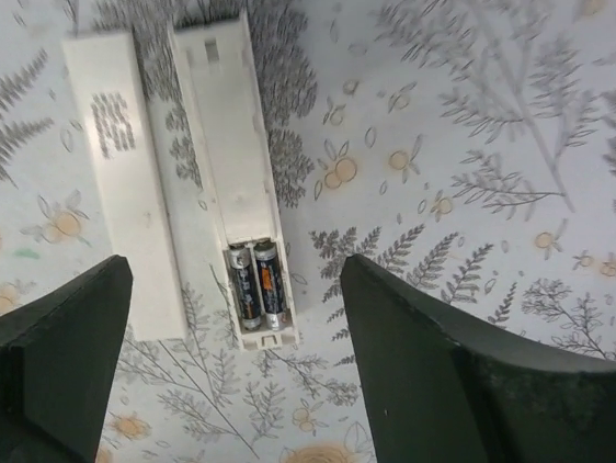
Input: gripper goes 4cm forward, fingertips past the separate white cover at (123,178)?
Output: No.
Input: Which way across the photo must the separate white cover at (123,178) be dragged so that it reaches the remote control at (224,145)? Answer right or left.
Output: right
